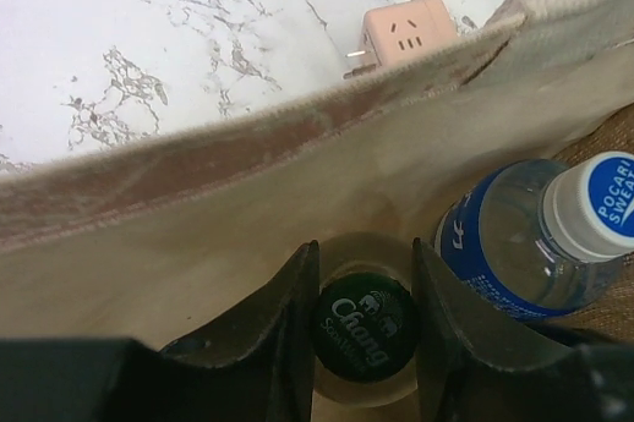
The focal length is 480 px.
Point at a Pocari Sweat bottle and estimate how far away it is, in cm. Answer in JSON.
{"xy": [541, 235], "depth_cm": 15.9}
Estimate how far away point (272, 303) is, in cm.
9.5
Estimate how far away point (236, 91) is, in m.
0.355
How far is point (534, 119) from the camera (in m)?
0.154
